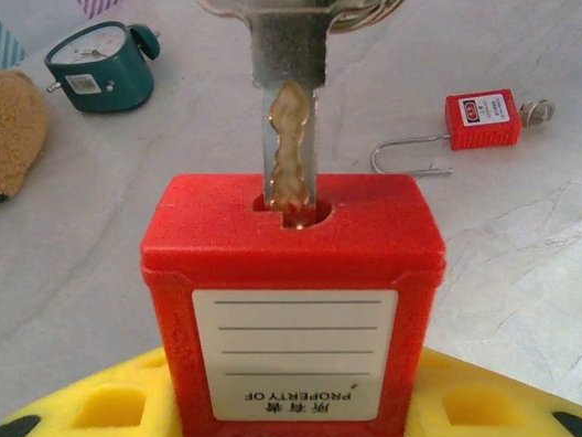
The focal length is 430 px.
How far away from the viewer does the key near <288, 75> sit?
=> About 48mm from the camera.
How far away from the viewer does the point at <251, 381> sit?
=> About 64mm from the camera.
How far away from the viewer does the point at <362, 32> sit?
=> About 412mm from the camera.
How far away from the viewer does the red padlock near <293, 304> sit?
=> About 56mm from the camera.
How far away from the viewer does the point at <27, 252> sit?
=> About 349mm from the camera.
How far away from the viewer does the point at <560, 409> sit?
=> About 64mm from the camera.
